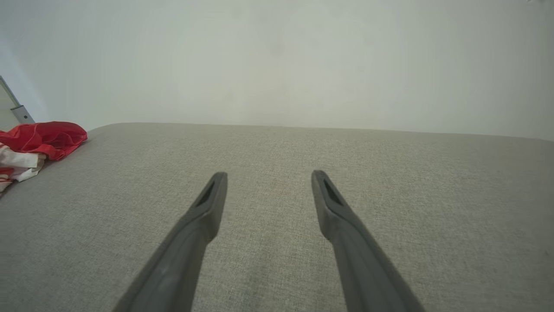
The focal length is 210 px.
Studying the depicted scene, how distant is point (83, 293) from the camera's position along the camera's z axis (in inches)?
6.86

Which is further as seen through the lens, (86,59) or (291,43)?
(86,59)

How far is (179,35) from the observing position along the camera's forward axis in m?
0.531

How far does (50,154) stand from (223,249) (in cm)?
38.8

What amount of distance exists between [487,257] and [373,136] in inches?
8.78

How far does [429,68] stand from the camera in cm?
41.8

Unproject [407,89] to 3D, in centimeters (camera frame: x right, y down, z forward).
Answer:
(27.7, -17.8, 45.1)

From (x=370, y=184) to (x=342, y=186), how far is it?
31 mm

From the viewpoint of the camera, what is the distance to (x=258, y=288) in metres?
0.161

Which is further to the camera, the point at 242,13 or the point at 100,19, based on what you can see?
the point at 100,19

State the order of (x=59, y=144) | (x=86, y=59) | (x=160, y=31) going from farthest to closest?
(x=86, y=59)
(x=160, y=31)
(x=59, y=144)

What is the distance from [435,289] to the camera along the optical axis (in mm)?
147

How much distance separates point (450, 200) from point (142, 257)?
0.303m

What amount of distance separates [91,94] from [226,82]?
53.2 centimetres

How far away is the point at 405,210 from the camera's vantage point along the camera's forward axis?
0.204 meters

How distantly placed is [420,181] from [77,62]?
3.242ft

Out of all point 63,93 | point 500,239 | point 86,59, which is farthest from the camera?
point 63,93

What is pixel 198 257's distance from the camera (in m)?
0.074

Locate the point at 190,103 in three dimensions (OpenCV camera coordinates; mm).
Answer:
(-257, -204, 621)

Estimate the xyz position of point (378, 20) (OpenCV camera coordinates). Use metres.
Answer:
(0.194, -0.297, 0.404)

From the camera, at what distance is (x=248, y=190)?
246mm

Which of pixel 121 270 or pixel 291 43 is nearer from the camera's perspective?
pixel 121 270

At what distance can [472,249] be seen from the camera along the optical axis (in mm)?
166
